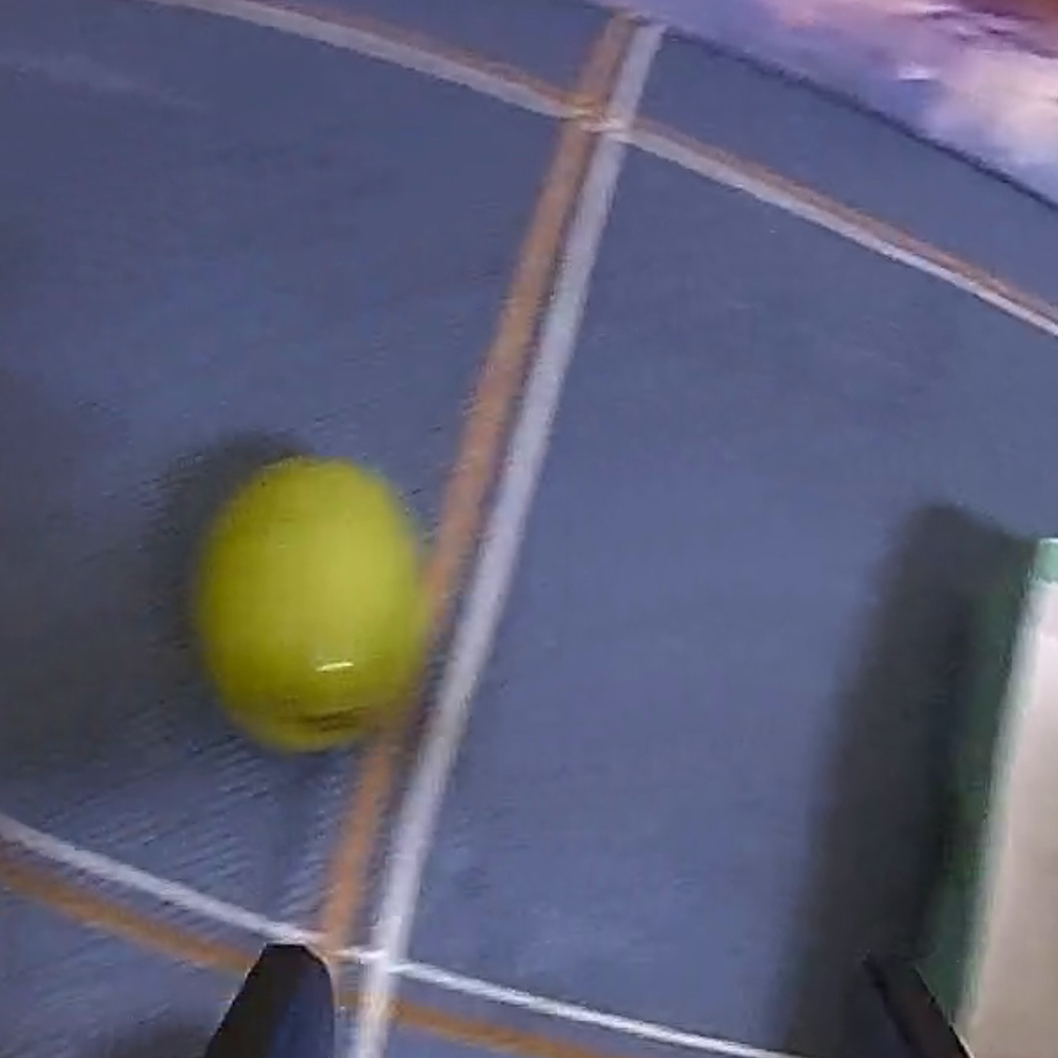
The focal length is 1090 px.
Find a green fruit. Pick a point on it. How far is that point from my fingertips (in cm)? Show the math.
Where the fingertips would meet: at (570, 963), depth ≈ 13.1 cm
Green fruit: at (306, 588), depth ≈ 16.5 cm
Ahead = object depth - fingertip depth = 16.5 - 13.1 = 3.4 cm
Right of the fingertips ≈ -4.1 cm
Down from the fingertips ≈ -4.9 cm
Distance = √(ahead² + right² + down²) = √(3.4² + (-4.1)² + (-4.9)²) = 7.2 cm
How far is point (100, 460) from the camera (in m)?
0.20
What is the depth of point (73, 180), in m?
0.22
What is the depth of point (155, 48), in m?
0.24
